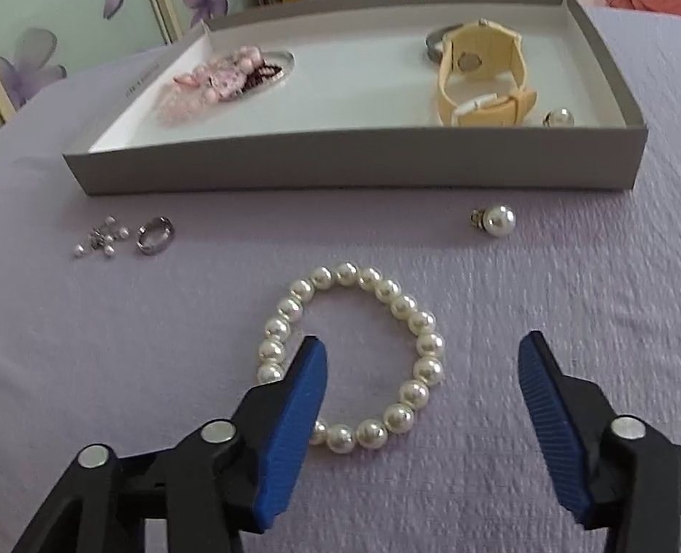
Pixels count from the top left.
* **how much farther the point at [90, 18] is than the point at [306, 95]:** 770 mm
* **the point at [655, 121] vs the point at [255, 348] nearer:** the point at [255, 348]
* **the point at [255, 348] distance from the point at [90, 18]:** 1405 mm
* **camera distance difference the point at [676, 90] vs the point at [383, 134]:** 32 mm
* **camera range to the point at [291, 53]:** 318 mm
